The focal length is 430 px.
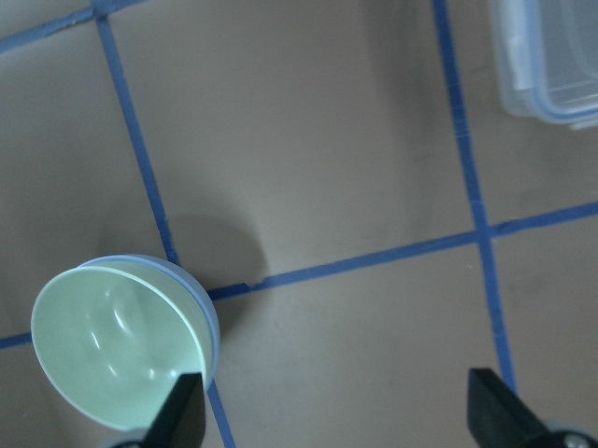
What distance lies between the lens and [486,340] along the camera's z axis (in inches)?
13.73

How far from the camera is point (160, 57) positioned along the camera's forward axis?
0.333 m

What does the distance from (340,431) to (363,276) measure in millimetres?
142

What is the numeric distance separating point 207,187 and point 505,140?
229 millimetres

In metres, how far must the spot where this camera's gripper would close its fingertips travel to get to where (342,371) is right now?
0.218

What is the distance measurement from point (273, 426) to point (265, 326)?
3.70 inches

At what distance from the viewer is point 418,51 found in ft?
1.028

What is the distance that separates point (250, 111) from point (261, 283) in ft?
0.452

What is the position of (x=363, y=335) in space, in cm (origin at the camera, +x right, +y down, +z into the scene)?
(5.2, 9.2, 35.8)

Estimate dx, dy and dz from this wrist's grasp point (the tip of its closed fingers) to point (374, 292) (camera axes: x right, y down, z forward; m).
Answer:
(0.047, -0.002, 0.191)

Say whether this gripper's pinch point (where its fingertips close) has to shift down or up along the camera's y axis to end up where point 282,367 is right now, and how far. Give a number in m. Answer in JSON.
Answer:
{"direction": "down", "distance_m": 0.065}

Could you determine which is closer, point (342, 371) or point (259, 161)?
point (259, 161)

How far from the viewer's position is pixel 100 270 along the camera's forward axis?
288mm

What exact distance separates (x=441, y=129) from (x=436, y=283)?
119mm

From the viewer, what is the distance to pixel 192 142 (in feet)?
1.125

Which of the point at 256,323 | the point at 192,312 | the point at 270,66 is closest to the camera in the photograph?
the point at 192,312

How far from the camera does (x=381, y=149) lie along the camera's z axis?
0.329 metres

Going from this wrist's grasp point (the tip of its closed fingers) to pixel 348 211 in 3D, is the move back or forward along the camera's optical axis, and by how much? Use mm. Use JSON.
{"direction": "forward", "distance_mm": 181}

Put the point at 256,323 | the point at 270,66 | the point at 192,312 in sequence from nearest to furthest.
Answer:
the point at 192,312 → the point at 270,66 → the point at 256,323

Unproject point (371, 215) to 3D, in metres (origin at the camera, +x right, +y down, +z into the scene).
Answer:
(0.055, -0.007, 0.339)

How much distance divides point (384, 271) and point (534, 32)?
0.627ft

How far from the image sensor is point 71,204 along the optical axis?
0.364 meters

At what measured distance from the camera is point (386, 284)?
0.348 meters

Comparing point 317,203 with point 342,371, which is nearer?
point 317,203

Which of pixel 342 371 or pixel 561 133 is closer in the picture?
pixel 561 133

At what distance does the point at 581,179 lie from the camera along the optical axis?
12.52 inches

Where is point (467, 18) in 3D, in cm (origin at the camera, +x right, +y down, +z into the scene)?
(11.7, -14.5, 30.5)
